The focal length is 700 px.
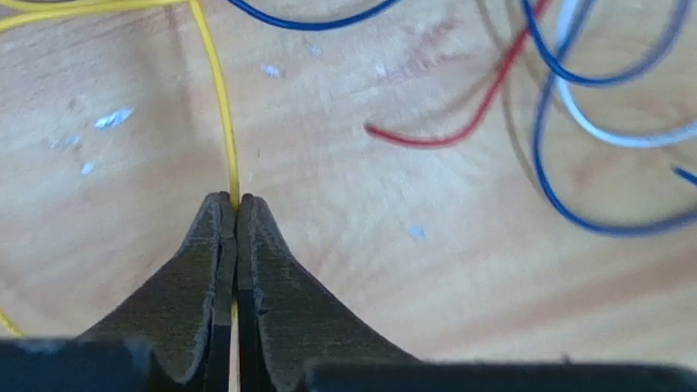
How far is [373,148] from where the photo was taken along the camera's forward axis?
172mm

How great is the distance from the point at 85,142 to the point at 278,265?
7.5 centimetres

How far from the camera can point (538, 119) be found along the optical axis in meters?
0.178

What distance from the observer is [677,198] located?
7.67 inches

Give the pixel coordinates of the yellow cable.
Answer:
(231, 157)

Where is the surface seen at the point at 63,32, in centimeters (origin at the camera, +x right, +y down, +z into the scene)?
(-6.3, -3.6, 14.6)

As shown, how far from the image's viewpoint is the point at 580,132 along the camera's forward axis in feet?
0.599

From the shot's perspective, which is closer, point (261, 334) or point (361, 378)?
point (361, 378)

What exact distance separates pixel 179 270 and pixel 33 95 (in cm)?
7.6

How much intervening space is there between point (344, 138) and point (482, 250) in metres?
0.048

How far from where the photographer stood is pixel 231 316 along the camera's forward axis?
8.7 centimetres

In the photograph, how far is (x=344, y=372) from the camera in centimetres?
3.4

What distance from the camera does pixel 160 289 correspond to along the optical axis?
0.299 ft

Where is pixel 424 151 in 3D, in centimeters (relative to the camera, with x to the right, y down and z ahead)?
(1.8, -1.1, 17.5)

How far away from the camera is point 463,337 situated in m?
0.194

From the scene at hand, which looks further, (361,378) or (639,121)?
(639,121)

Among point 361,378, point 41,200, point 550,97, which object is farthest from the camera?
point 550,97

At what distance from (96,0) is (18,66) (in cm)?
2.3
